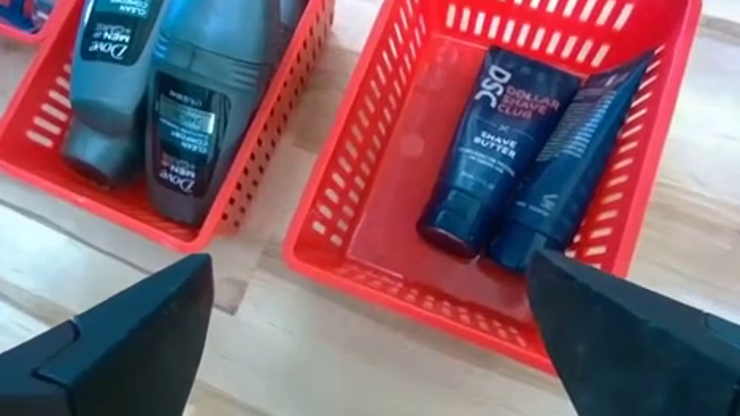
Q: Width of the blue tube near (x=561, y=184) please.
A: approx. 2.5 cm
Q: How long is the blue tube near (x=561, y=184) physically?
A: approx. 9.7 cm
